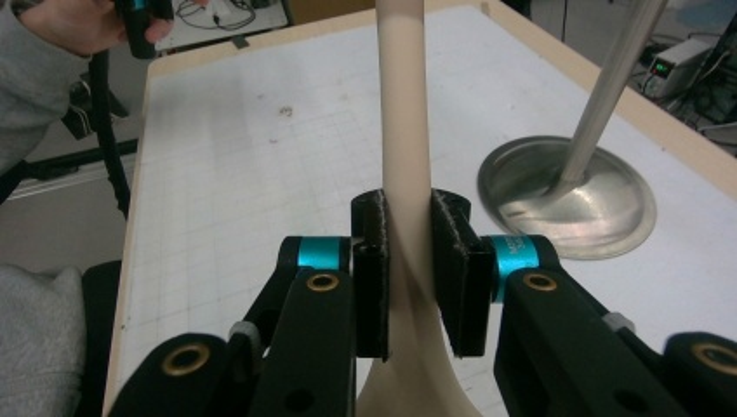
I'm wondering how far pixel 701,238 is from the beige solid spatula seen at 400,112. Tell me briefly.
Just about 12.5 in.
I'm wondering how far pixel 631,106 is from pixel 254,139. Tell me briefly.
Just about 16.3 in.
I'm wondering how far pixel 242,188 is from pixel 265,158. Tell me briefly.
Just about 1.7 in.
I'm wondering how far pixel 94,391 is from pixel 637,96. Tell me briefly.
Just about 25.4 in.
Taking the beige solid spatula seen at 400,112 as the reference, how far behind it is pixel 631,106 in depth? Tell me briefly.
Pixel 631,106 sits 11.8 in further back.
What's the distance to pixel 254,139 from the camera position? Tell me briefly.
Roughly 16.6 in.
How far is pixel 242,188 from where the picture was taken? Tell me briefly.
It's about 14.6 in away.
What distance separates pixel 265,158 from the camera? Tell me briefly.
15.7 in, roughly.
